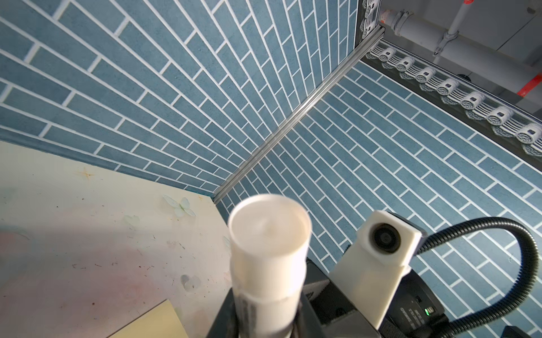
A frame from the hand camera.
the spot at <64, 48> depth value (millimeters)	318
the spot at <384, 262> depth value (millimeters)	145
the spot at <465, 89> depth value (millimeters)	613
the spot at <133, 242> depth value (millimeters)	399
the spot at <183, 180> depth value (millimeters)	706
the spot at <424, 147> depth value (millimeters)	625
